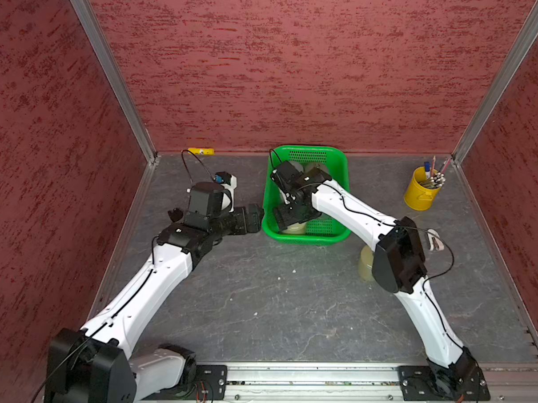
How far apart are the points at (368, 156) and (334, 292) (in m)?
0.571
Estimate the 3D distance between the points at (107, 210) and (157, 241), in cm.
54.0
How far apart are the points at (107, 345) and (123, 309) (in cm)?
5.1
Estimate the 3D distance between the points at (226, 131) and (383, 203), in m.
0.617
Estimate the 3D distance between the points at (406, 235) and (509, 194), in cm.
61.7
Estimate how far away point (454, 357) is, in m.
0.650
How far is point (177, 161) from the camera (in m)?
1.217
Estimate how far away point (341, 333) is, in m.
0.831
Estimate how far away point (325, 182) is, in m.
0.698
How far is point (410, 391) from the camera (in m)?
0.745
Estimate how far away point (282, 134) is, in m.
1.196
